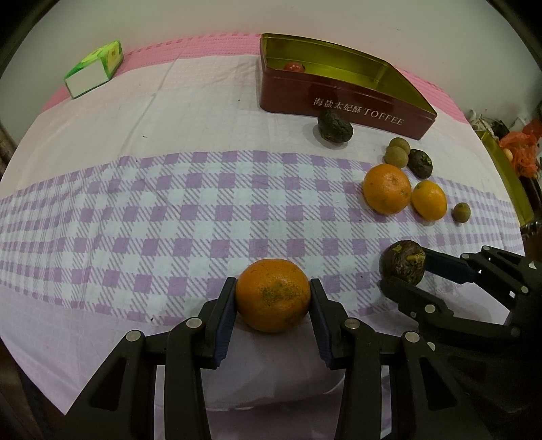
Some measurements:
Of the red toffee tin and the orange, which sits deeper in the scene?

the red toffee tin

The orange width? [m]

0.038 meters

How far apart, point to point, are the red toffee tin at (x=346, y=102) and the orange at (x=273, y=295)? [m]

0.202 meters

